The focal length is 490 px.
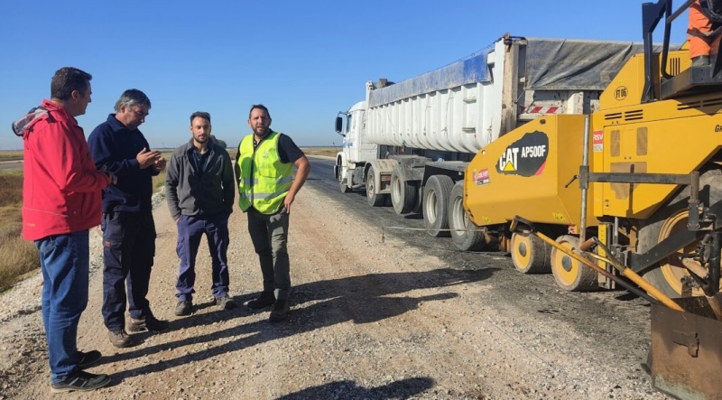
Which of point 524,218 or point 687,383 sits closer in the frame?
point 687,383

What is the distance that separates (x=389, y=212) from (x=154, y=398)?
9.15 m

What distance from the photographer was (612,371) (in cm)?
333

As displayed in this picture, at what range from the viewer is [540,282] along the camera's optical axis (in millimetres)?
5613

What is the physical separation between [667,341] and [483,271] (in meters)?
3.37

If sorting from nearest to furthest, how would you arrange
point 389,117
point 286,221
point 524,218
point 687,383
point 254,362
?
1. point 687,383
2. point 254,362
3. point 286,221
4. point 524,218
5. point 389,117

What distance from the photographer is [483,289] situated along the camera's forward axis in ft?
17.5

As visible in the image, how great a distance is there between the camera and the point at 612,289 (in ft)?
16.1

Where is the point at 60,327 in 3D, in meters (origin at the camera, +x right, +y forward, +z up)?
(-1.88, 3.09, -0.80)

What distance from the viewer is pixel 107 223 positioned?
3.81 meters

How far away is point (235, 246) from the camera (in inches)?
307

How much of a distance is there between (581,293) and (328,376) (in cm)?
309

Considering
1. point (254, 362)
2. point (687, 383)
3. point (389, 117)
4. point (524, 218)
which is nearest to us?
point (687, 383)

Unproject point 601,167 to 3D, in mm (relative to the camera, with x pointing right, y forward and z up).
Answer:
(2182, 4469, 295)

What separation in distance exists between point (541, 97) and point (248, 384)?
5.08 meters

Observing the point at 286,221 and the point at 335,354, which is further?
the point at 286,221

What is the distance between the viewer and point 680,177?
11.6 feet

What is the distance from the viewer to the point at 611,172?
4.34 m

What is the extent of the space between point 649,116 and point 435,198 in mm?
5110

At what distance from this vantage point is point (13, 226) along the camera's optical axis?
42.2 ft

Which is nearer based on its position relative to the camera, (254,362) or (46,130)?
(46,130)

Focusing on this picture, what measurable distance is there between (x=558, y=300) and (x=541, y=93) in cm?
281

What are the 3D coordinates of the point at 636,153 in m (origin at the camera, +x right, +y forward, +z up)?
(2.28, 4.07, 0.38)
